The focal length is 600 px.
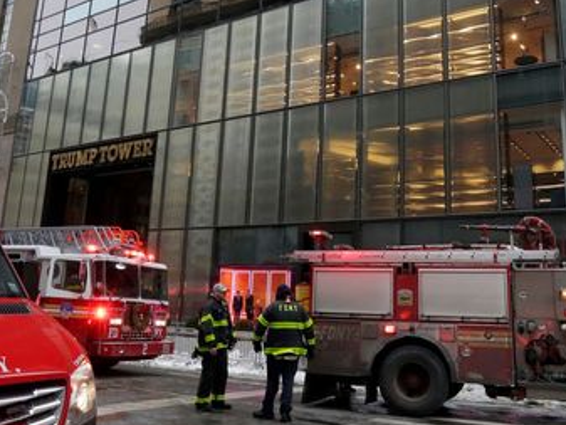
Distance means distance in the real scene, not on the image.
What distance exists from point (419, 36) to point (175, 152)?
429 inches

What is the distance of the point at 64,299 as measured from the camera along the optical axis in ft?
44.2

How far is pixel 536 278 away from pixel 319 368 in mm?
3924

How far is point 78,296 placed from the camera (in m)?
13.5

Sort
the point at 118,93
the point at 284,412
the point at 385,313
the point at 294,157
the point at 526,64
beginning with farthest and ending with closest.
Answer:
1. the point at 118,93
2. the point at 294,157
3. the point at 526,64
4. the point at 385,313
5. the point at 284,412

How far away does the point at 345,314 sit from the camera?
10896mm

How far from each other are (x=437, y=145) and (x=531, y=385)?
1144 cm

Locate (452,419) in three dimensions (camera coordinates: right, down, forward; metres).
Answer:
(2.71, 3.33, 10.00)

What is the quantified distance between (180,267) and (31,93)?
15.3 meters

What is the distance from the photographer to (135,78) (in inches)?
1105

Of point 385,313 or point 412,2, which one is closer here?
point 385,313

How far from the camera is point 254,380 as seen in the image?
14.8m

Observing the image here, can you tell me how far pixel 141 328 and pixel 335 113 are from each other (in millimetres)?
11561

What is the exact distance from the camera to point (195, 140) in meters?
25.4

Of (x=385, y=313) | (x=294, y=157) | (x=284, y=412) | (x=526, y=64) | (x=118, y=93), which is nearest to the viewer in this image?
(x=284, y=412)

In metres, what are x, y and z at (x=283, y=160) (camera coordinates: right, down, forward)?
(-0.04, -1.97, 22.96)

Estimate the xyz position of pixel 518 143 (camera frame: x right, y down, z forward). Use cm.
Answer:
(702, -207, 1875)

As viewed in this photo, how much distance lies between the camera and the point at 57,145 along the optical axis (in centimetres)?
3024

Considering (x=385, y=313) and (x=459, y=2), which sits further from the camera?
(x=459, y=2)

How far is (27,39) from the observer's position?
112 ft

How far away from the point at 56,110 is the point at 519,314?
2691 centimetres

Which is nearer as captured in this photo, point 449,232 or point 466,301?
point 466,301

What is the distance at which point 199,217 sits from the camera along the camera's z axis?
2440cm
